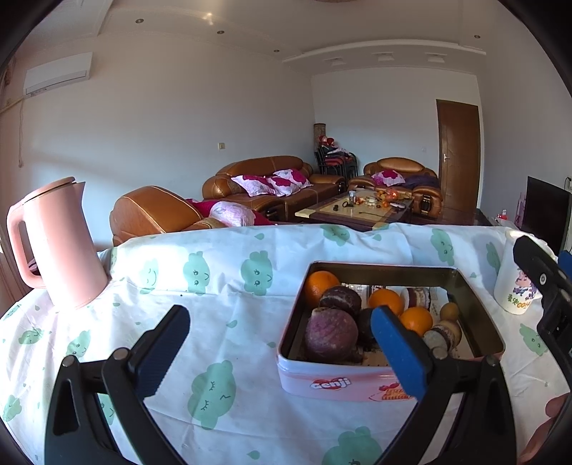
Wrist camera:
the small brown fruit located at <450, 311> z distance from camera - 0.177m.
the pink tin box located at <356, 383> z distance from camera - 0.126m.
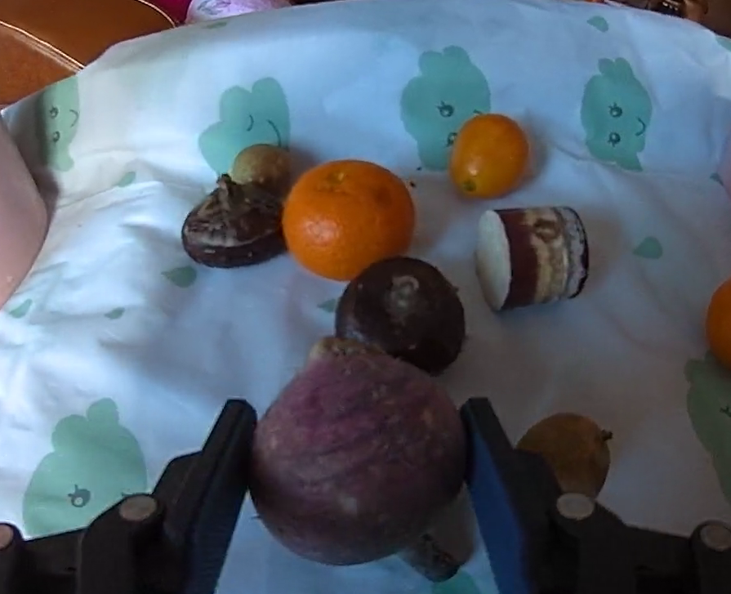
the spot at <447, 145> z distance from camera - 0.227m.
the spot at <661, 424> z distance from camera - 0.134m.
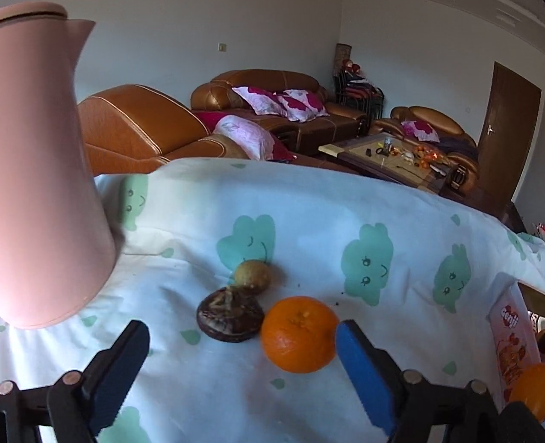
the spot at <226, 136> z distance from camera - 1.055m.
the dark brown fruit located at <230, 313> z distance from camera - 0.146m.
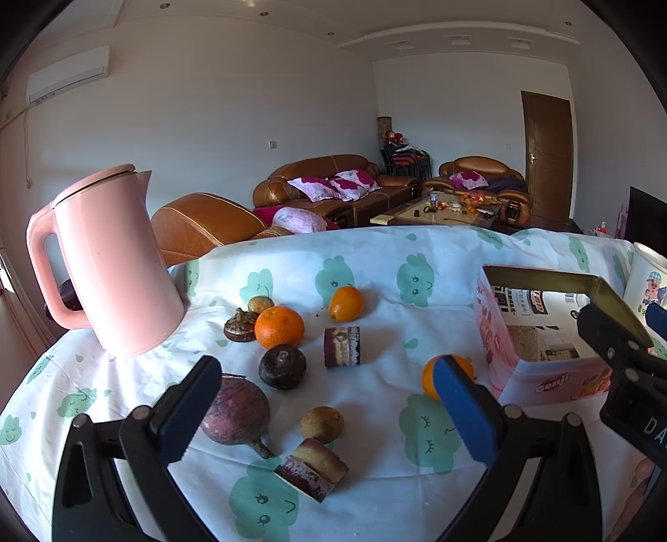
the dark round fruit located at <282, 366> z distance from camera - 0.191m.
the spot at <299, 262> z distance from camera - 0.299m.
